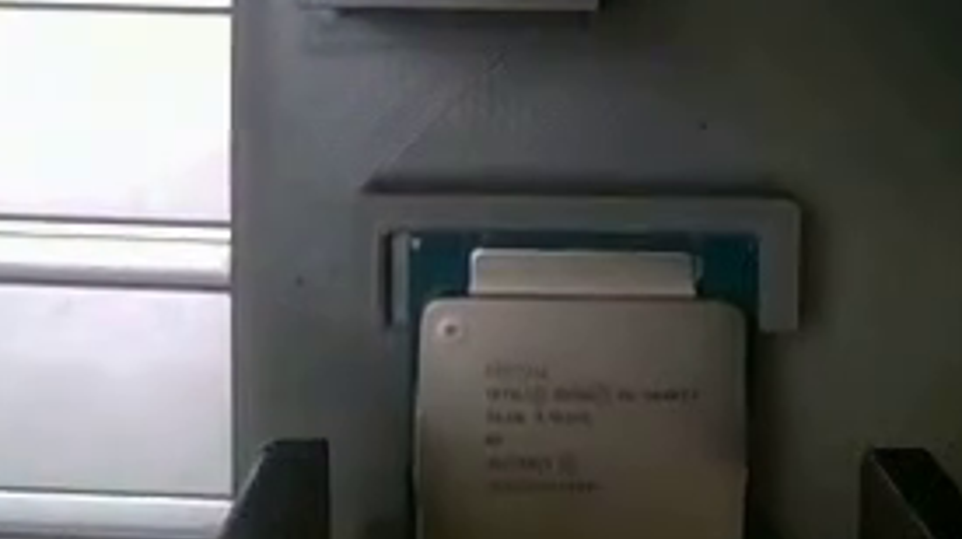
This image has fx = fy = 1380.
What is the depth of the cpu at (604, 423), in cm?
17.2
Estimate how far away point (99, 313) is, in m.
0.196
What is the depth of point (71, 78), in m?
0.194
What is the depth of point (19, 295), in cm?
19.6
